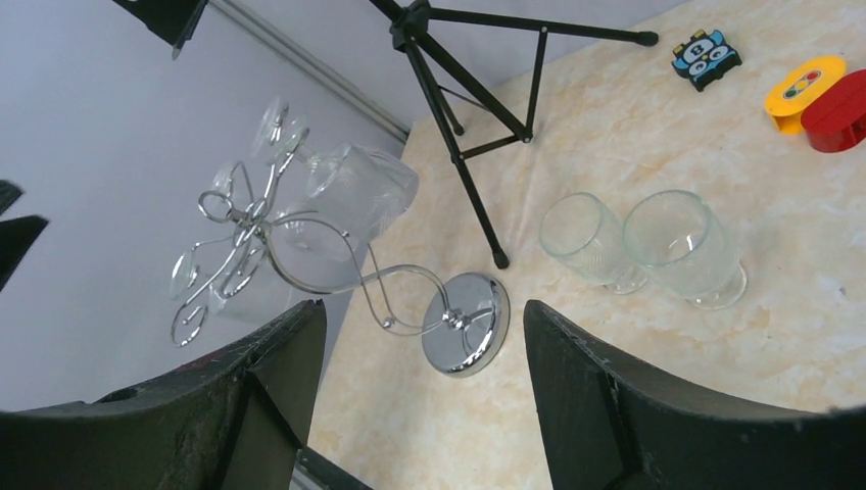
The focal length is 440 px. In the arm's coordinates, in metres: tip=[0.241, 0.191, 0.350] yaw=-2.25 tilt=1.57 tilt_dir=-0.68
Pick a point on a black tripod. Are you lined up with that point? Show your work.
Black tripod: at (406, 28)
Going straight down, the gripper lands at: (741, 478)
Offset right in the image ≈ -0.080 m
Offset up in the image ≈ 0.432 m
Image right, in the arm's axes = (cos(yaw), sin(yaw)) = (cos(-2.25), sin(-2.25)) = (-0.628, -0.778)
Image up, in the arm's axes = (-sin(yaw), cos(yaw)) = (0.778, -0.628)
Move = offset right * image right + offset up * image up = -0.080 * (-0.628, -0.778) + 0.432 * (0.778, -0.628) = (0.386, -0.209) m
Goal = tip + move = (0.241, 0.191) + (0.386, -0.209) = (0.627, -0.018) m
Length of the move = sqrt(0.386^2 + (-0.209)^2) = 0.439 m
Lined up (within 0.02 m)? 0.439 >= 0.02, so no
